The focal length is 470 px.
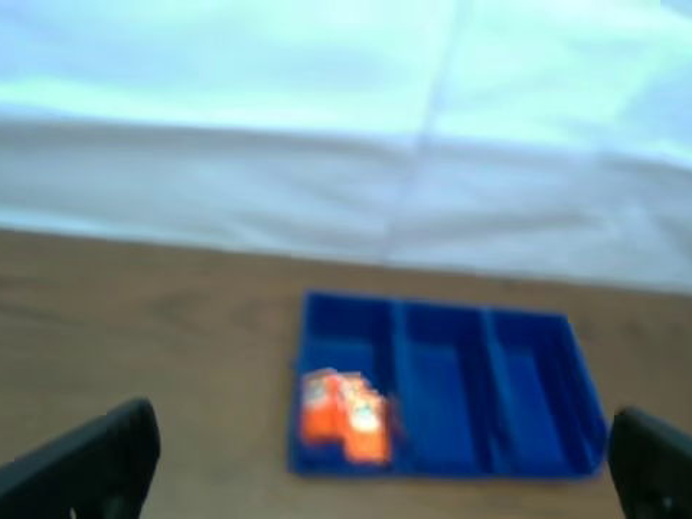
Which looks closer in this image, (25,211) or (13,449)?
(13,449)

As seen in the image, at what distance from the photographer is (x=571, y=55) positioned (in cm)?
42.8

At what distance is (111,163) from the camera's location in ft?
1.70

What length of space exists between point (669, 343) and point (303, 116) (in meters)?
0.60

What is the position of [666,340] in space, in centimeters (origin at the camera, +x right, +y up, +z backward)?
(46.9, -11.9, -65.1)

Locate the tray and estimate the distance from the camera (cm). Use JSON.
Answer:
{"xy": [542, 397], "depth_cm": 52.7}

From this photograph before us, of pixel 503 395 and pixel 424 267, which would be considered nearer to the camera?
pixel 503 395

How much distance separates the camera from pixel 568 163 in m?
0.51

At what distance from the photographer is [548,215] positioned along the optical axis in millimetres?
570

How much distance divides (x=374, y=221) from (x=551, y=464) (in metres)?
0.33

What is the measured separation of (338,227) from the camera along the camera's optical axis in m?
0.58

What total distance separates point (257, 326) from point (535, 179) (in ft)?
1.20

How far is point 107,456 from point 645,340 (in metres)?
0.74

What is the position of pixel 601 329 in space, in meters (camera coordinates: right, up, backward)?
(0.366, -0.100, -0.644)

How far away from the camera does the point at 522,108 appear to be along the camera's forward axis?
465mm

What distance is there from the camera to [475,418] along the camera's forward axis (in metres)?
0.49

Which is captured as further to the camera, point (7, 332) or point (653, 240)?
point (653, 240)

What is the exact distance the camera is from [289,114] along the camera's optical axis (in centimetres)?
47.2
